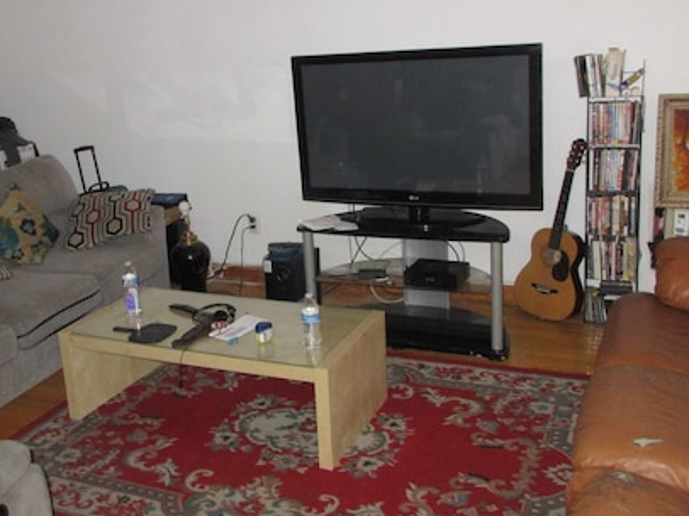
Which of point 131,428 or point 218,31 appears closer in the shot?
point 131,428

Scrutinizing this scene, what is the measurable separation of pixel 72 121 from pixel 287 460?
3189 millimetres

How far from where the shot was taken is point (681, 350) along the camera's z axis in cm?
262

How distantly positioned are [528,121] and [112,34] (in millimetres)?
2658

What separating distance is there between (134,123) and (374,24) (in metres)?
1.71

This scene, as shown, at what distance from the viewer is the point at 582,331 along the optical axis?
3.96 m

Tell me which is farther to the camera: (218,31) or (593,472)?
(218,31)

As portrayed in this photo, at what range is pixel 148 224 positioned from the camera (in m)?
4.31

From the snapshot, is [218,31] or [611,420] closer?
[611,420]

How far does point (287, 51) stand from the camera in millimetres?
4423

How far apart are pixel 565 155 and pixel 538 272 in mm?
601

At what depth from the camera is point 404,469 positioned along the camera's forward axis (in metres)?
2.83

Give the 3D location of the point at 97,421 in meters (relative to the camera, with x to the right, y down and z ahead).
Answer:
(-1.01, 0.67, 3.24)

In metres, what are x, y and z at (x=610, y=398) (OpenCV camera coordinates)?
(0.75, 0.39, 2.36)

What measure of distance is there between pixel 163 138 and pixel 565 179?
96.3 inches

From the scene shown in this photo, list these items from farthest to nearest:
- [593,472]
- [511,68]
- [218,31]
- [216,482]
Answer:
1. [218,31]
2. [511,68]
3. [216,482]
4. [593,472]

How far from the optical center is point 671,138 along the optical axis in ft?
12.6

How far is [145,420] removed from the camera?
3.24 m

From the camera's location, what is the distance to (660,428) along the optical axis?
217cm

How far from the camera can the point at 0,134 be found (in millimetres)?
5066

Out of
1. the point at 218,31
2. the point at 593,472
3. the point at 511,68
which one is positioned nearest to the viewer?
the point at 593,472

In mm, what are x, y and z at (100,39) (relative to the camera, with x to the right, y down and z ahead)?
(-1527, -1368, 4844)

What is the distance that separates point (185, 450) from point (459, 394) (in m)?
1.13
